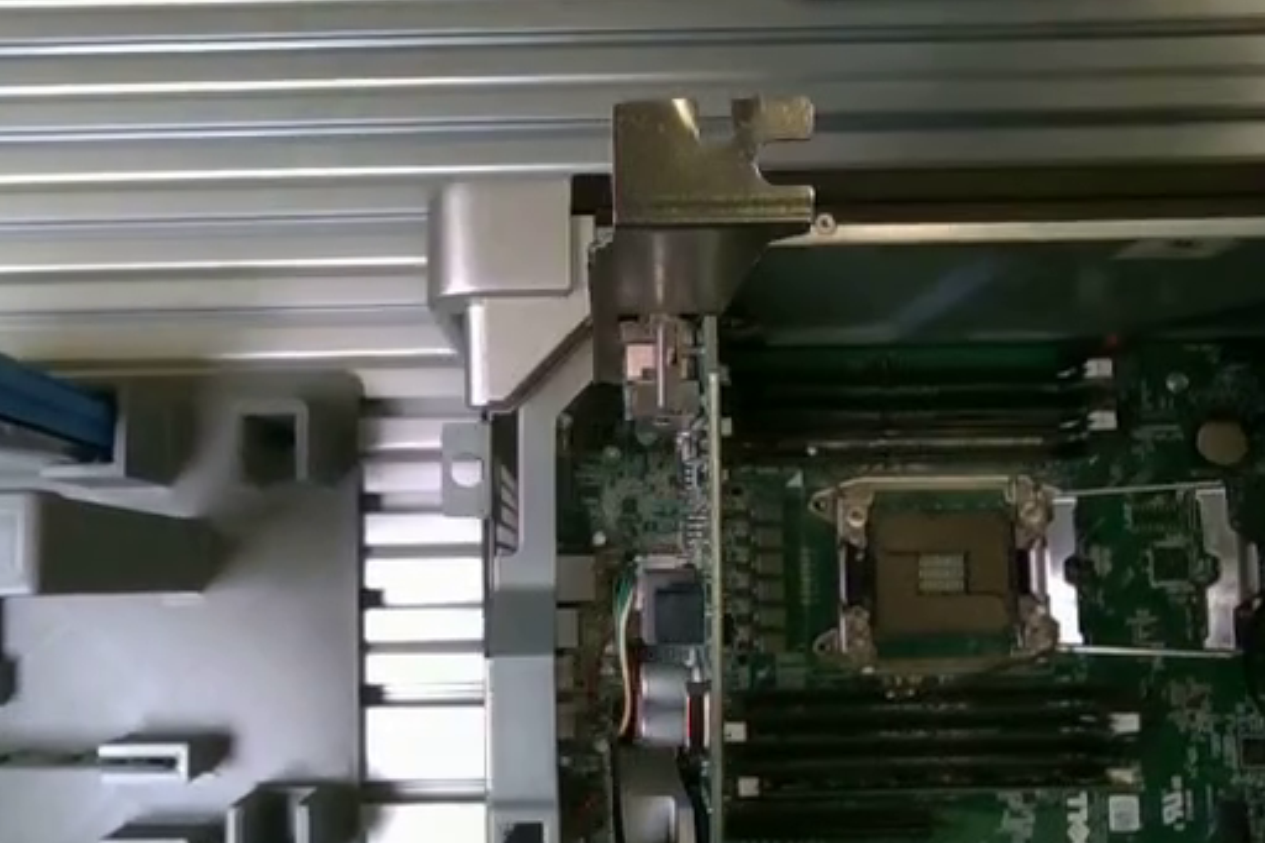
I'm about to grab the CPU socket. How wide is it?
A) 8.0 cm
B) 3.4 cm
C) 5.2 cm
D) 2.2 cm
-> A
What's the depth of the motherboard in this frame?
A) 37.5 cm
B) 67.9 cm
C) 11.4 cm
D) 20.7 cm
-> A
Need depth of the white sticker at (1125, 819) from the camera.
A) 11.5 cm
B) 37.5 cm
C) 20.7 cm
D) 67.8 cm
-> B
